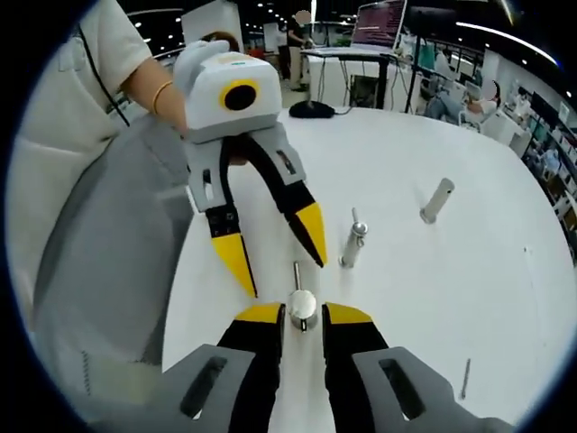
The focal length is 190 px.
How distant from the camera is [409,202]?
237 millimetres

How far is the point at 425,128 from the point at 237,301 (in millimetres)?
570

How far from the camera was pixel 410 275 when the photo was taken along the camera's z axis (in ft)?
0.577

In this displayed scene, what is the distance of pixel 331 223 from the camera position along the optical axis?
22.4 cm

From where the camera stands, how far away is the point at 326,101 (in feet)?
5.560

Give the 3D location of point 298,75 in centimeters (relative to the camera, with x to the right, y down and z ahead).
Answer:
(1.7, -265.3, 276.7)

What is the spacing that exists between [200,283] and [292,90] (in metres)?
3.651

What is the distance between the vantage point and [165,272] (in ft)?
0.731

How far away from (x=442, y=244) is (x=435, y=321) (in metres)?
0.100

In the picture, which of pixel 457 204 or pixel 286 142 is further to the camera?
pixel 457 204

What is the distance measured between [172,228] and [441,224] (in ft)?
1.281

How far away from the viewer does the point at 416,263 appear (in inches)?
7.21

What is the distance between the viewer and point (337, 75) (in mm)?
1427

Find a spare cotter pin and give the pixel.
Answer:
(463, 380)

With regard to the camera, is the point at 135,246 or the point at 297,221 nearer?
the point at 297,221

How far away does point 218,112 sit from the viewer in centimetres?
10.9

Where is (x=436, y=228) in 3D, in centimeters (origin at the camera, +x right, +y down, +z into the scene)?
(18.6, 1.1, 20.8)

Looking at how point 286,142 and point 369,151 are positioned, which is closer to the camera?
point 286,142
